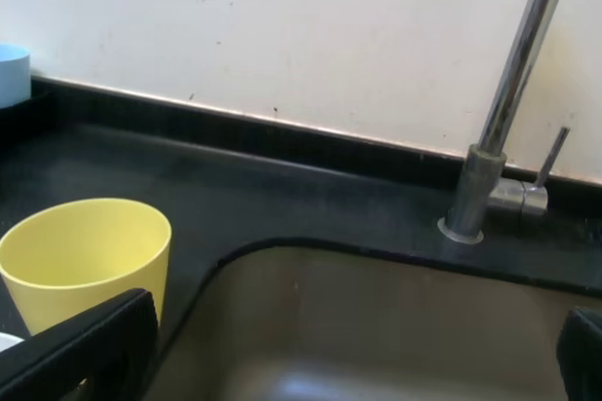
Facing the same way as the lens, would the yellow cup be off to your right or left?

left

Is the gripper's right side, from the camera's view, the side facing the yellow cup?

no

